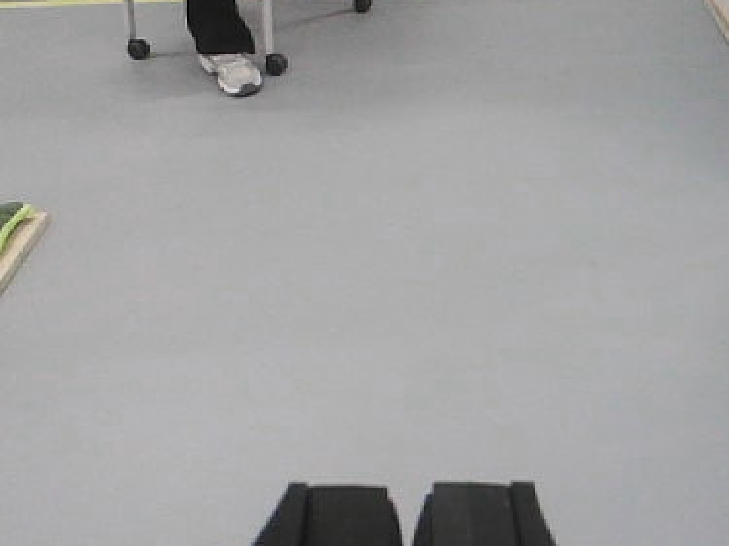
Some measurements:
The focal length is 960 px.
Estimate the camera's range to the point at (722, 144).
[A] 7 feet
[B] 4 feet
[C] 12 feet
A
What's the depth to the point at (212, 360)?
[A] 10 feet
[B] 3 feet
[C] 5 feet
C
Say whether the point at (80, 185) is located less than 3.1 feet from the camera that shot this.
[A] No
[B] Yes
A
Could you check which is nearer to the camera, the point at (294, 0) or the point at (146, 158)?
[A] the point at (146, 158)
[B] the point at (294, 0)
A
how much further back is the point at (37, 311) compared to the point at (704, 502)
[A] 1 foot
[B] 2 feet
B
For the log: distance between the point at (37, 311) and the point at (704, 502)?
[A] 3 feet
[B] 4 feet
B
